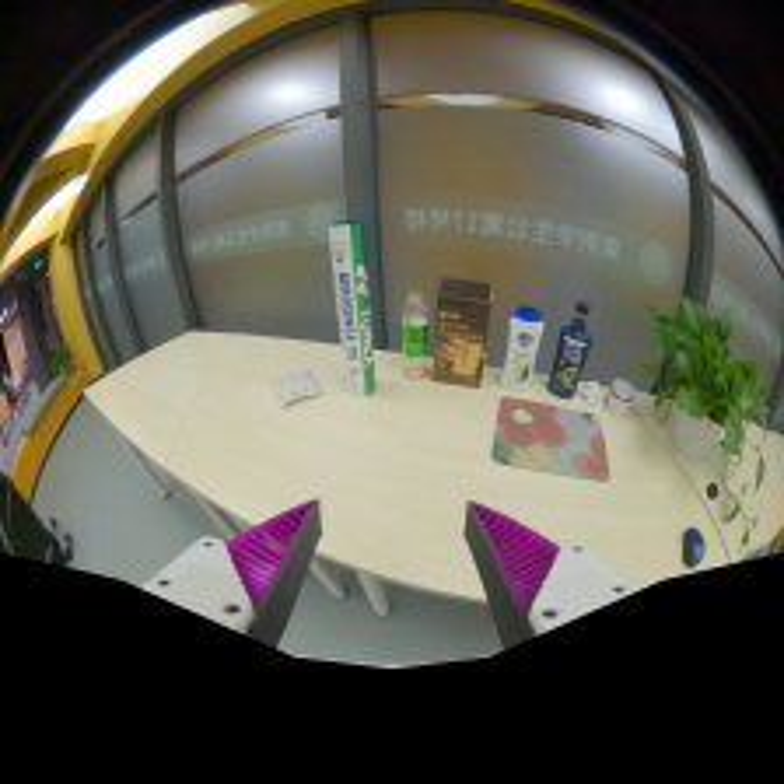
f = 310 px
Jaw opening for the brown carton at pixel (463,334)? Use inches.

Around 4.6 in, I'd say.

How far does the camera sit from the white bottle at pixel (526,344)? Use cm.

Roughly 62.9 cm.

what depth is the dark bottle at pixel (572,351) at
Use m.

Approximately 0.599 m.

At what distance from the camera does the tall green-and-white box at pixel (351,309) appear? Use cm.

Roughly 58.2 cm.

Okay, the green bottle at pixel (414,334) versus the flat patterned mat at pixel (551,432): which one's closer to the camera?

That's the flat patterned mat.

